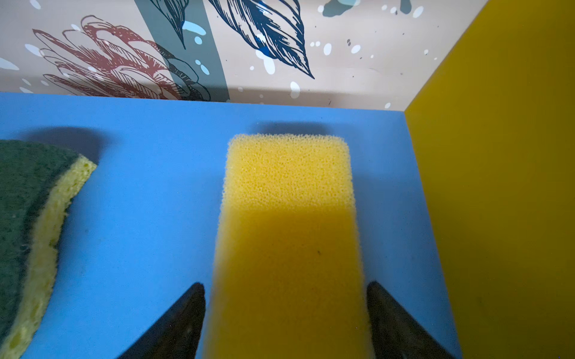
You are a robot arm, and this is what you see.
**Question:** The yellow block at [490, 115] never gets reached by a sideways scan starting at the image centre if the scan goes which way, left or right?
**Answer:** left

**Question:** Is the yellow block at [490, 115] less or more of a hazard to an arm working on the left side of the view than to one on the right?
**Answer:** less

